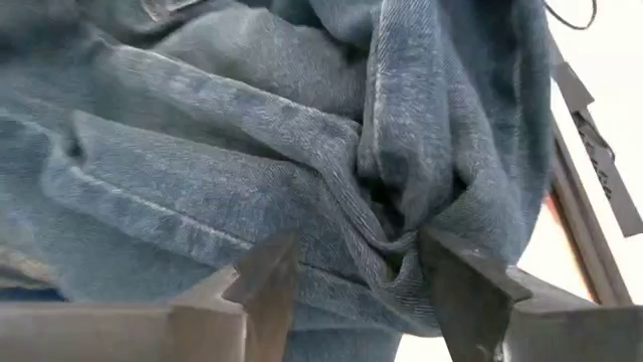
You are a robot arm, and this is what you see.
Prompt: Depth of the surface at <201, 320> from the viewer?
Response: Roughly 4.5 centimetres

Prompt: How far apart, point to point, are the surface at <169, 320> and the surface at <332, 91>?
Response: Roughly 11.5 centimetres

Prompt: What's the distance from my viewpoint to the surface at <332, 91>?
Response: Roughly 13.6 centimetres

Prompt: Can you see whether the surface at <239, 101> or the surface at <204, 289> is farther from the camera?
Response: The surface at <239, 101>

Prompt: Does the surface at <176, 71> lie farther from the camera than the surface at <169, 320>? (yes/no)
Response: Yes

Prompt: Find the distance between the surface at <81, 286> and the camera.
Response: Roughly 13.8 centimetres

